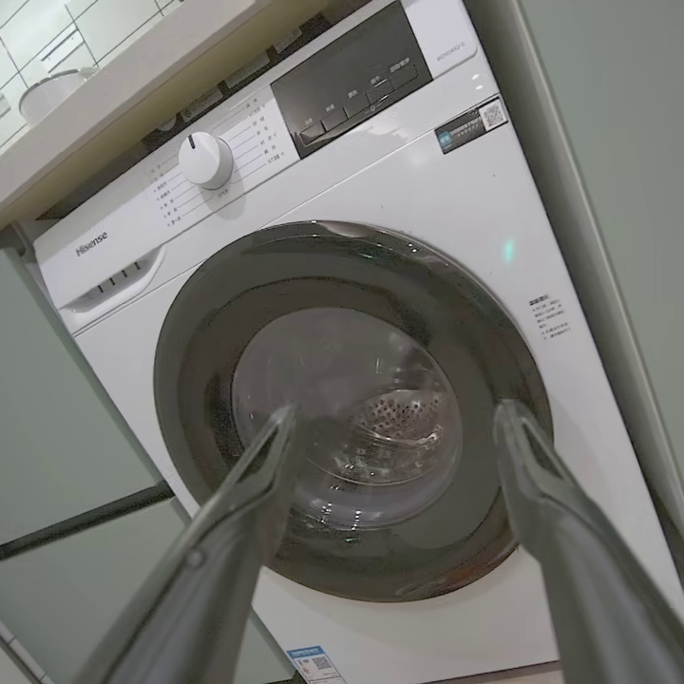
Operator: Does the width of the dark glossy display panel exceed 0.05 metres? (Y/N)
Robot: Y
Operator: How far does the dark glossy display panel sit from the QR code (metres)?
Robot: Looks like 0.150 metres.
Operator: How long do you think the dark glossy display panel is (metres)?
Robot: My estimate is 0.155 metres.
